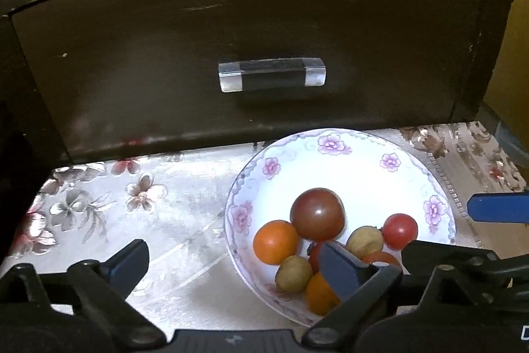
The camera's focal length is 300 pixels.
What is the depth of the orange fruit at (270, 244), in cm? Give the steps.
Real size: about 3.2 cm
Opposite edges: (256, 255), (294, 229)
Apparent size = sqrt((294 - 256)^2 + (255 - 229)^2) = 46 px
Depth = focal length * real size / apparent size = 300 * 3.2 / 46 = 20.9 cm
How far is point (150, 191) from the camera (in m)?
0.279
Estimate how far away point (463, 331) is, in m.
0.049
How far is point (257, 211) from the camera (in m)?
0.242
